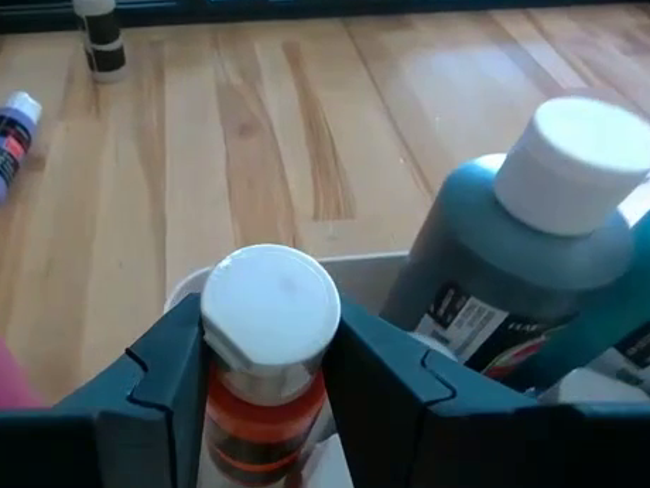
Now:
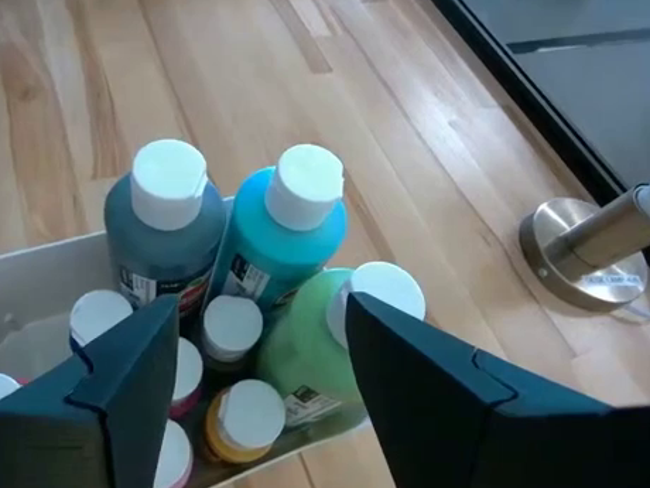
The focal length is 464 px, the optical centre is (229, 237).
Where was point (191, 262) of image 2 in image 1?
[590, 301]
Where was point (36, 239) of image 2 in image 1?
hidden
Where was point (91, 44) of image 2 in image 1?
[309, 90]
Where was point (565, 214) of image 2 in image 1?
out of view
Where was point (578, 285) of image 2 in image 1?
out of view
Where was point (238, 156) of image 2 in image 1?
hidden
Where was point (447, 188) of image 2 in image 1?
out of view
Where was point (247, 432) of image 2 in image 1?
out of view
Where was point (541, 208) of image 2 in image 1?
out of view
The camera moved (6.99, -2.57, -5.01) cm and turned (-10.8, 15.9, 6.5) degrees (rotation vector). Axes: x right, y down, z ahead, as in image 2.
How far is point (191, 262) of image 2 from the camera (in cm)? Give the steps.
Same point in image 1: (590, 301)
Lens distortion: small
Corrected for the turn = (590, 301) rotated by (10.8, -15.9, -6.5) degrees = (416, 181)
Disparity in x = 416 - 191 = 225 px
Pixels from centre = 416 - 229 = 187 px
Depth = (focal length · move right - pixels from centre · move ahead) / disparity = (464 · 6.99 - 187 · (-5.01)) / 225 = (3243.36 - (-936.87)) / 225 = 4180.23 / 225 = 18.6 cm
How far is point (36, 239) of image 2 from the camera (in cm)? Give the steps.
Same point in image 1: hidden, so can't triangulate
Estimated depth ≈ 32.2 cm
